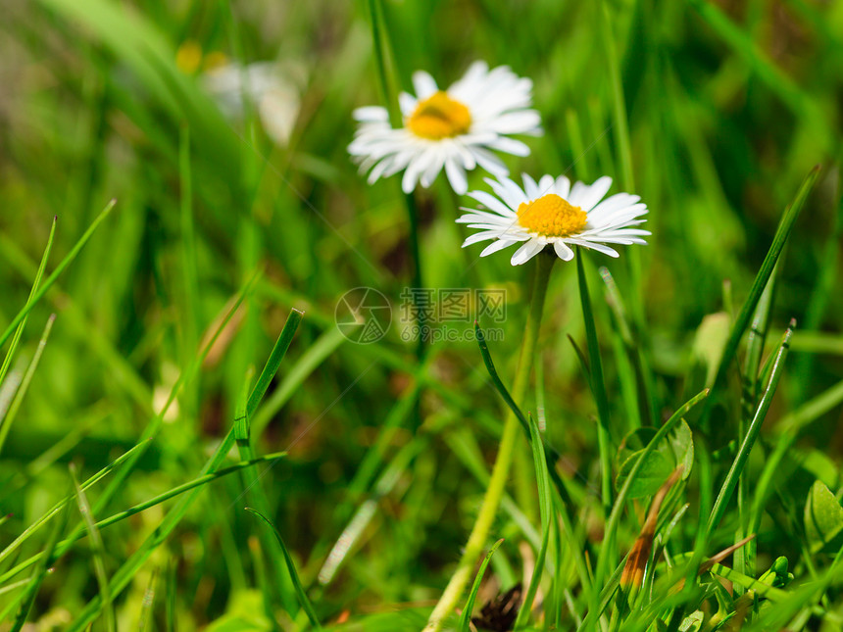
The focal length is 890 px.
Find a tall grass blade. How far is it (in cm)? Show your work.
Position in the image: (760, 283)
Endpoints: (703, 416), (817, 166)
Size in pixels = √((817 - 703)² + (416 - 166)²) = 275 px
Actual size ≈ 3.0 cm
Depth = focal length · actual size / size in pixels = 890 · 3.0 / 275 = 9.7 cm
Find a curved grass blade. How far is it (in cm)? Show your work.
Position in the image: (183, 505)
Endpoints: (77, 631), (301, 314)
Size in pixels = √((301 - 77)² + (631 - 314)²) = 388 px
Actual size ≈ 4.2 cm
Depth = focal length · actual size / size in pixels = 890 · 4.2 / 388 = 9.6 cm
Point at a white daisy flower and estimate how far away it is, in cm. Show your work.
Position in the image: (448, 128)
Endpoints: (352, 156), (530, 103)
Size in pixels = √((530 - 352)² + (156 - 103)²) = 186 px
Actual size ≈ 2.7 cm
Depth = focal length · actual size / size in pixels = 890 · 2.7 / 186 = 12.9 cm
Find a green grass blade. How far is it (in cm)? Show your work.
Position in the image: (596, 386)
Endpoints: (581, 248), (605, 545)
Size in pixels = √((605 - 581)² + (545 - 248)²) = 298 px
Actual size ≈ 3.3 cm
Depth = focal length · actual size / size in pixels = 890 · 3.3 / 298 = 9.9 cm
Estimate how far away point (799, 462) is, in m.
0.108
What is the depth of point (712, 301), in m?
0.151
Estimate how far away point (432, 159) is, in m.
0.126
